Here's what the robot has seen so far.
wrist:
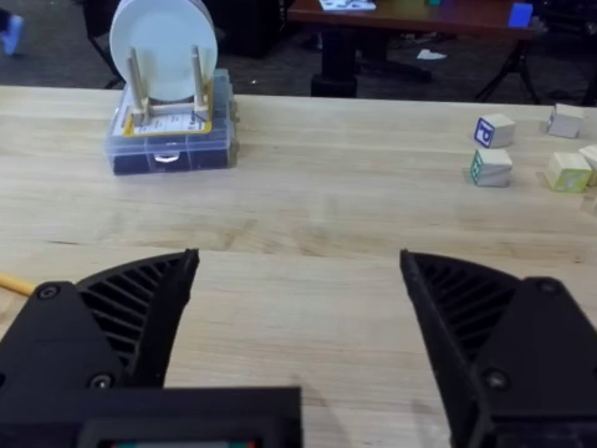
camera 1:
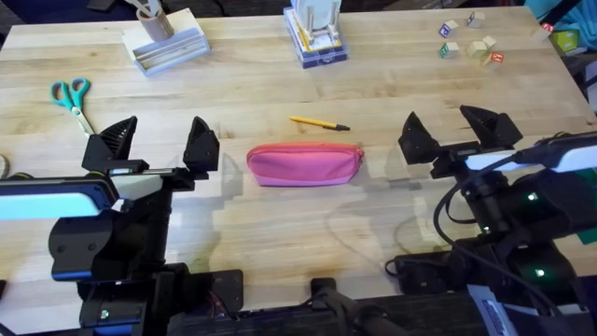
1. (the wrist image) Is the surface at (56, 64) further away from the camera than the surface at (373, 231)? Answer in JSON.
{"estimate": true}
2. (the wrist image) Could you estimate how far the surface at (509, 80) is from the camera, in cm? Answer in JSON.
{"estimate_cm": 250.2}
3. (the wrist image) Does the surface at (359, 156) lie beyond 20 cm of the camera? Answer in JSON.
{"estimate": true}
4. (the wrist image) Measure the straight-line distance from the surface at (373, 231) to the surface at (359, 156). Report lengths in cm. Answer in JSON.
{"estimate_cm": 13.1}
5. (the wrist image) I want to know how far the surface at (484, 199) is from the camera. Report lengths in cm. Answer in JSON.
{"estimate_cm": 46.6}
